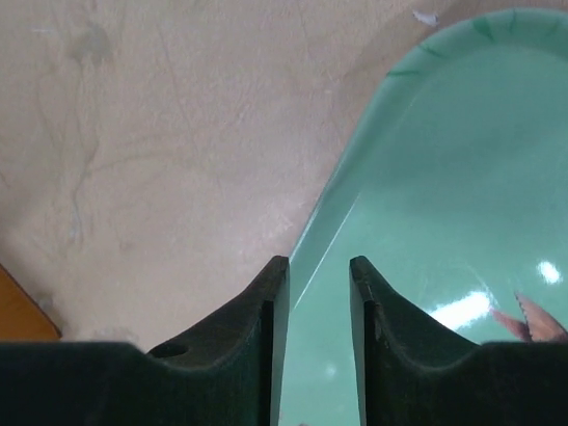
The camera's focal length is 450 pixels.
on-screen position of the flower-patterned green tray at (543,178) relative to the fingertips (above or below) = above
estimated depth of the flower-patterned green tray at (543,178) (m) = 0.149
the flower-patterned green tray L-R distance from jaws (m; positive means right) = +0.075
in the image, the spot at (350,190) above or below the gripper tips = above
